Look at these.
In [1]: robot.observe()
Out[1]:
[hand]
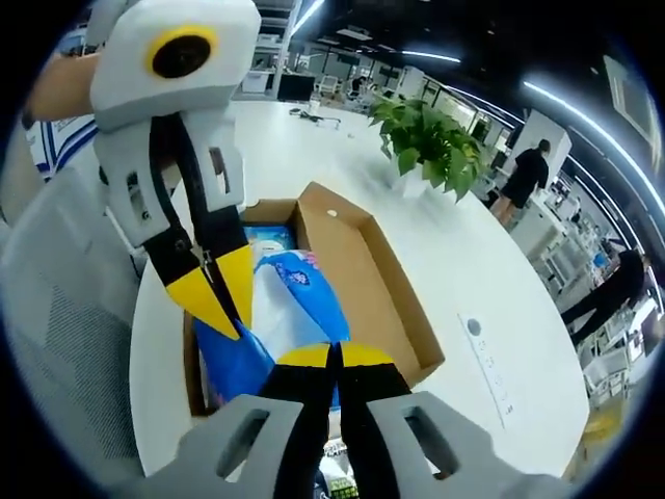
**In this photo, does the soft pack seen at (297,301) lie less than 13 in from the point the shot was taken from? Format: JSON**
{"estimate": true}

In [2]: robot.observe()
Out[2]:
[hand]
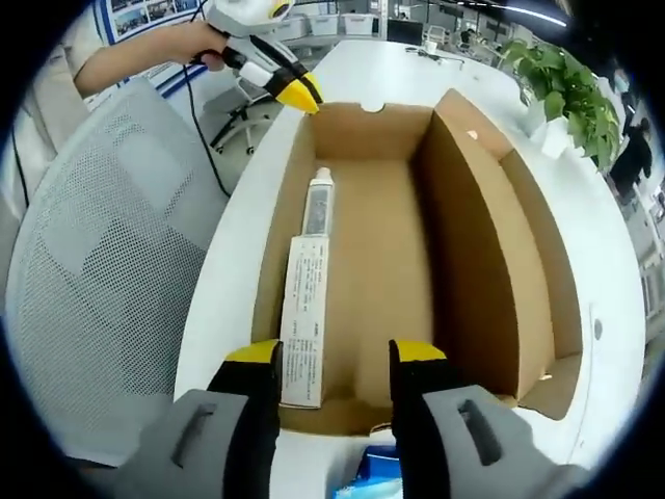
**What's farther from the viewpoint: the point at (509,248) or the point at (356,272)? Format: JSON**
{"estimate": "point at (356,272)"}

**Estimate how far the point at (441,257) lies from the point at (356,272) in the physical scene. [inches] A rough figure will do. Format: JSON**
{"estimate_in": 3}

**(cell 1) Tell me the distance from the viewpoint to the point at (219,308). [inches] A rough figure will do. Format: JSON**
{"estimate_in": 4}

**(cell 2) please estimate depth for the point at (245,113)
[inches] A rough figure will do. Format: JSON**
{"estimate_in": 62}

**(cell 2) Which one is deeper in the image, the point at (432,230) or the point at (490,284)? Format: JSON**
{"estimate": "point at (432,230)"}

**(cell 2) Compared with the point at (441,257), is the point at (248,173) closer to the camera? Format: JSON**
{"estimate": false}

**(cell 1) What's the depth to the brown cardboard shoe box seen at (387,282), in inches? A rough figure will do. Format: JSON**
{"estimate_in": 14}

